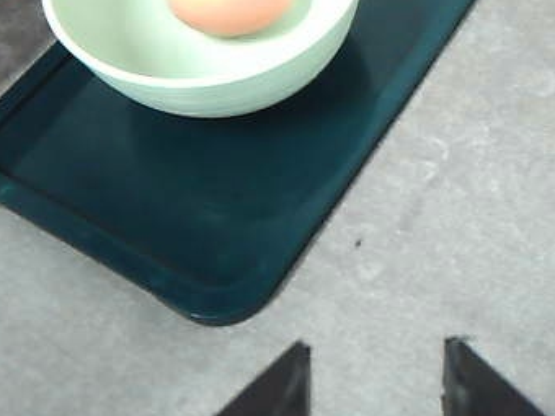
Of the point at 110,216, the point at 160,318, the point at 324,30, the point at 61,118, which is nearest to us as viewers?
the point at 324,30

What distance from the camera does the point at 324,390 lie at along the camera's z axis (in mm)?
284

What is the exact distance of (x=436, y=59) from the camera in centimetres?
34.7

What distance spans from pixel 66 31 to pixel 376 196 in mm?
141

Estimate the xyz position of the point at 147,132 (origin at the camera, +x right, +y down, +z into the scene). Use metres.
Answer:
(-0.058, -0.034, 0.346)

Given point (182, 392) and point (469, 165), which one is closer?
point (182, 392)

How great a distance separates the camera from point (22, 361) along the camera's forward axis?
308 millimetres

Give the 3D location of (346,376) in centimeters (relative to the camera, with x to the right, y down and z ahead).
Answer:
(2.7, 6.5, 28.5)

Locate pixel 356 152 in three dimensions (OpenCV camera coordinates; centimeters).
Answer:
(3.5, -2.4, 32.3)

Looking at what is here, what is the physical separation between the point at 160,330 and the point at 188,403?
1.28 inches

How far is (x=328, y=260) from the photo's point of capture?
0.308 m

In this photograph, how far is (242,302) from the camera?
295 millimetres

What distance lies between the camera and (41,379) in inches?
11.94

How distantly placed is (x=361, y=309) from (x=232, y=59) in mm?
138

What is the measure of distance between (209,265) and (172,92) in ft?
0.236

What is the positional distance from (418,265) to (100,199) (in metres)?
0.140

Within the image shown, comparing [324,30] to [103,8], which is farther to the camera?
[103,8]

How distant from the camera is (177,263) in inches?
12.29

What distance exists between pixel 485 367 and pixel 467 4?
27.7 cm

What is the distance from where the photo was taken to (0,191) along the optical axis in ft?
1.110

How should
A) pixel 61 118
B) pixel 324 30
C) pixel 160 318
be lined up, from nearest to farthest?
pixel 324 30 < pixel 160 318 < pixel 61 118

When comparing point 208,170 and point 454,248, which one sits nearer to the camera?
point 454,248

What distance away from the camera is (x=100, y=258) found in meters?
0.314
